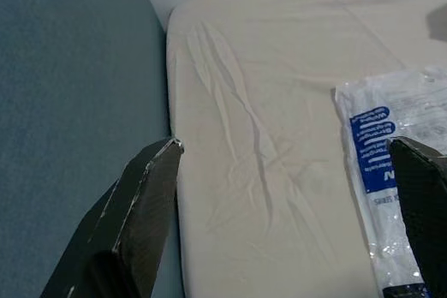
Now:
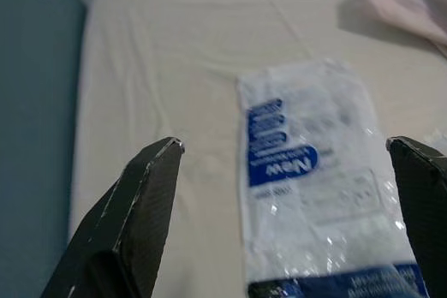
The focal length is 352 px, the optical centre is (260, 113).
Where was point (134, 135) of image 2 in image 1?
[234, 144]
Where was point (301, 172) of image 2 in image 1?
hidden
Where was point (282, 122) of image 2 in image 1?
[392, 128]
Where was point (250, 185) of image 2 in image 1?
[367, 191]
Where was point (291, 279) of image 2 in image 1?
hidden
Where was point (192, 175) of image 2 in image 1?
[301, 182]
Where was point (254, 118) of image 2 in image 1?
[361, 126]
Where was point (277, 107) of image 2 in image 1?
[385, 115]
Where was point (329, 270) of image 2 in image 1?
out of view
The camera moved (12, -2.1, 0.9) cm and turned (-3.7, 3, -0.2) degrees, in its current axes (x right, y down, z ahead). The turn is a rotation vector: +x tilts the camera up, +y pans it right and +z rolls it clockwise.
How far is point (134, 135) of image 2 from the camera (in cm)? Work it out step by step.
In image 1: (234, 144)
Lens distortion: small
Corrected for the turn = (234, 144) rotated by (3.7, -3, 0.2) degrees = (215, 121)
Parallax in x = 215 - 134 = 81 px
Pixels from centre = 215 - 260 = -45 px
Depth = (focal length * move right - pixels from centre * move ahead) / parallax = (352 * 12 - (-45) * 0.9) / 81 = (4224 - (-40.5)) / 81 = 4264.5 / 81 = 52.6 cm
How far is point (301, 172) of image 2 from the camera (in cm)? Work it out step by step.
In image 1: hidden, so can't triangulate
Depth by eye: about 41.6 cm
